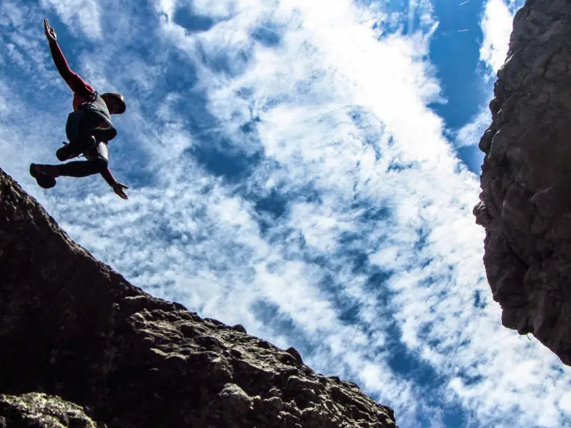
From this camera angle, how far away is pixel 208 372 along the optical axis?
9.00m

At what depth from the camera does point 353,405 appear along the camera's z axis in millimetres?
10460

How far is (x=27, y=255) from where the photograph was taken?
8499mm

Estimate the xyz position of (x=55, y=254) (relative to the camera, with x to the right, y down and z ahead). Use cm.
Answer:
(-396, 70, 892)

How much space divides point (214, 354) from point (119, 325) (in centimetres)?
181

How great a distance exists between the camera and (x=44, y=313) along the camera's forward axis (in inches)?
336

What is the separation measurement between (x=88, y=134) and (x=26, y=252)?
7.18 feet

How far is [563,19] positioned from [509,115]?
2657 millimetres

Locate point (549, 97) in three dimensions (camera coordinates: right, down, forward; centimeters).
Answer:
(650, -288, 1264)

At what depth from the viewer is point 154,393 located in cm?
871

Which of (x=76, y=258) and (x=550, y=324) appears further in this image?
(x=550, y=324)

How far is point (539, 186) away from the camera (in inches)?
488

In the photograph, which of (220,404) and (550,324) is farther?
(550,324)

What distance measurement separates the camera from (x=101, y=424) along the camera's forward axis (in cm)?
812

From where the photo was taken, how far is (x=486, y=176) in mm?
14408

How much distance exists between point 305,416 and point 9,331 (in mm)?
5052

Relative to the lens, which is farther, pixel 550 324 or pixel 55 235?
pixel 550 324

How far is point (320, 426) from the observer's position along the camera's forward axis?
9.01 m

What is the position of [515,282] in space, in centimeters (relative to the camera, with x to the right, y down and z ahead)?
(622, 187, 1377)

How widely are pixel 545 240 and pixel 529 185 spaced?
1.39 m

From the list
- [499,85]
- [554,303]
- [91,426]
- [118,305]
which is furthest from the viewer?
[499,85]

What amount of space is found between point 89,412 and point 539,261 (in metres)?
10.9

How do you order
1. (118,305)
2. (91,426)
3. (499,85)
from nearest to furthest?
(91,426) → (118,305) → (499,85)
